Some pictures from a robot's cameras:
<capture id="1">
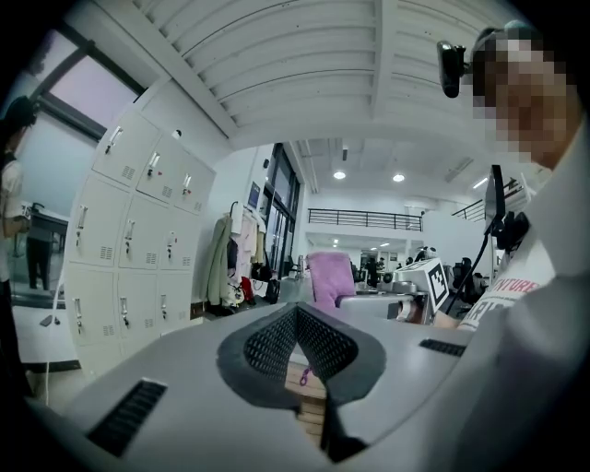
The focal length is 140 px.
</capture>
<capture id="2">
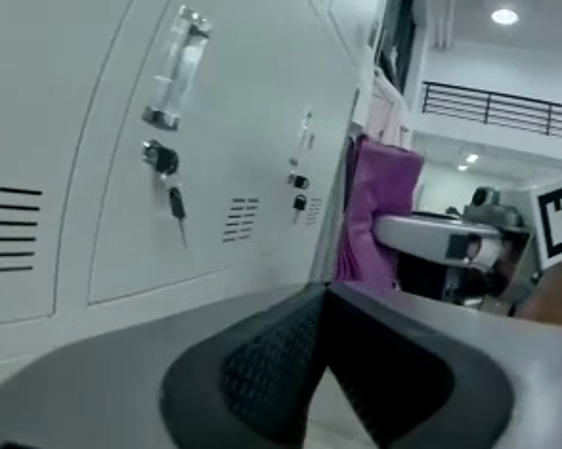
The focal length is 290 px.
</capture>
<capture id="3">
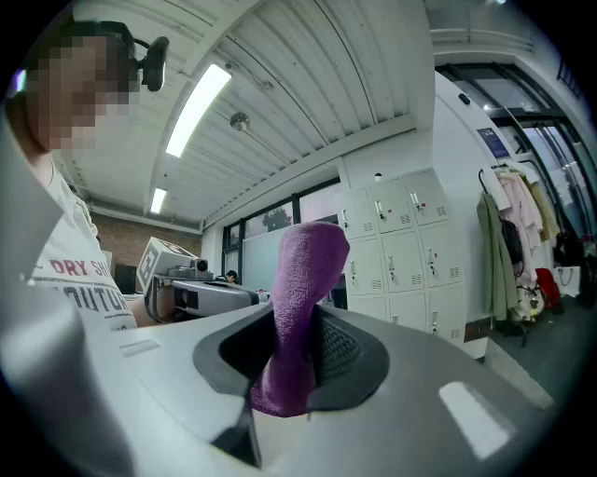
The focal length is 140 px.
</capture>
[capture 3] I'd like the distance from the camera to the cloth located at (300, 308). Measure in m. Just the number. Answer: 0.09
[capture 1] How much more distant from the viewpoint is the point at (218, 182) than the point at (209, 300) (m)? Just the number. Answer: 0.40
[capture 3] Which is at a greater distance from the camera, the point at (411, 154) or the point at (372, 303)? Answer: point at (411, 154)
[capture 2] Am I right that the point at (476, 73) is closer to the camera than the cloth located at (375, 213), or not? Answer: No.
